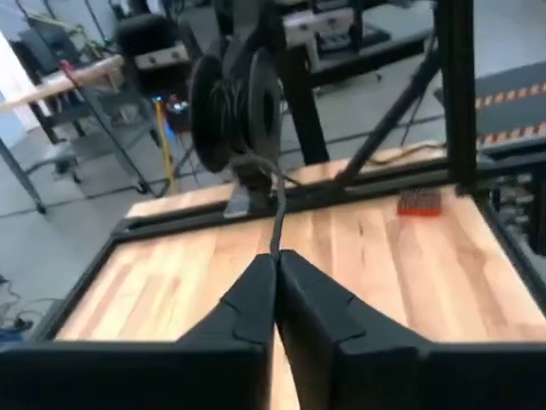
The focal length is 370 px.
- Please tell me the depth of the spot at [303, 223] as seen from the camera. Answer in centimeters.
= 72.0
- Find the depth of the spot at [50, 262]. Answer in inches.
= 96.8
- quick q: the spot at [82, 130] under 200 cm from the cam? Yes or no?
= no
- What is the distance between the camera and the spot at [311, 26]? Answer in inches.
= 10.8
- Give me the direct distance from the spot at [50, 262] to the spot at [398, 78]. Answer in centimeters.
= 324.2
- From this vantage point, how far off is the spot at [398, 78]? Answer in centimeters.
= 341.4
